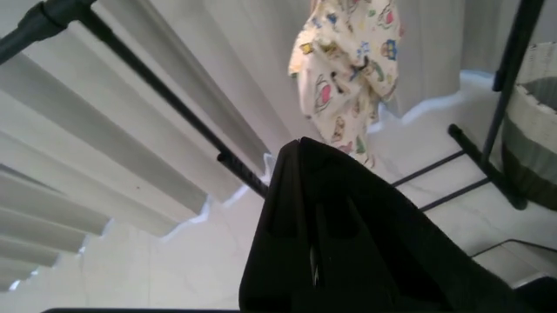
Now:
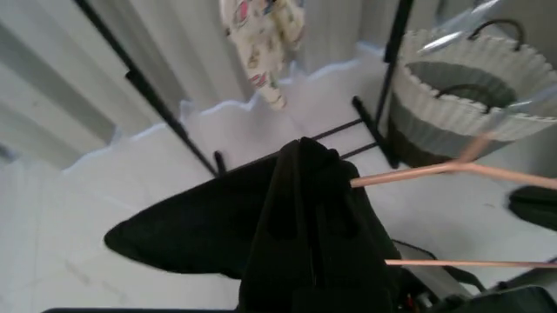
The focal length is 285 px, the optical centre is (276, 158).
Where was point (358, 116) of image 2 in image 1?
[459, 148]
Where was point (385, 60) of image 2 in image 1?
[494, 89]
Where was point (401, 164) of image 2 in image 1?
[531, 205]
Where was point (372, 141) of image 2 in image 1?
[483, 177]
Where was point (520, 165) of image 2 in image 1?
out of view
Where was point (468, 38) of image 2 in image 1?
out of view
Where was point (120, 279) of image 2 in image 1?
out of view
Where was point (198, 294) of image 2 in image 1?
out of view
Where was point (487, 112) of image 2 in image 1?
out of view
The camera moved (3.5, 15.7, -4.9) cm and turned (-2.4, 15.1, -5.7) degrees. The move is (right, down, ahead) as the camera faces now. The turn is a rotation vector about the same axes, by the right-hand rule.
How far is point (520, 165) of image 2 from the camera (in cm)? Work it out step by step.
Same point in image 1: out of view, so can't triangulate
Depth by eye ~ 115.7 cm
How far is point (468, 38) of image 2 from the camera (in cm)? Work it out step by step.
Same point in image 1: out of view, so can't triangulate
Depth by eye ~ 94.4 cm
